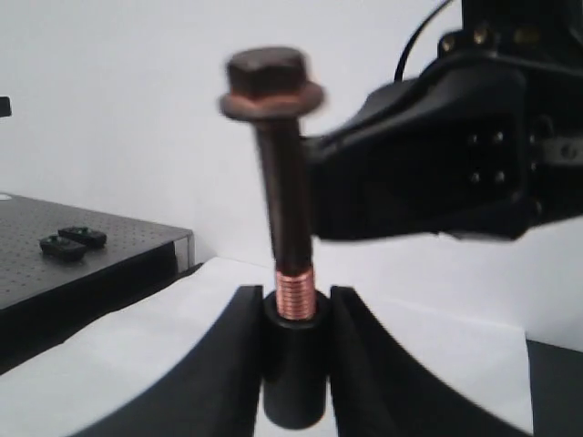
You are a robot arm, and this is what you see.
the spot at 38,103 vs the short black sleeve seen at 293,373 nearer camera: The short black sleeve seen at 293,373
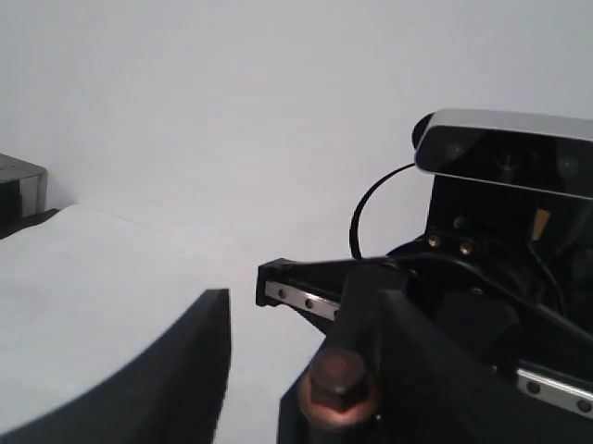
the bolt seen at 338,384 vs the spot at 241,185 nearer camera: The bolt seen at 338,384
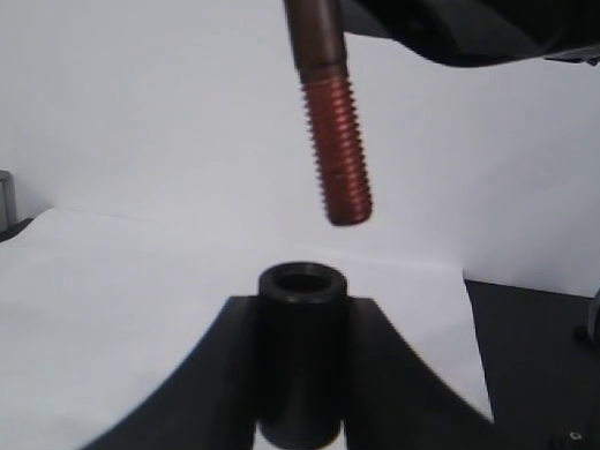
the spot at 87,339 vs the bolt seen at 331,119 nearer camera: The bolt seen at 331,119
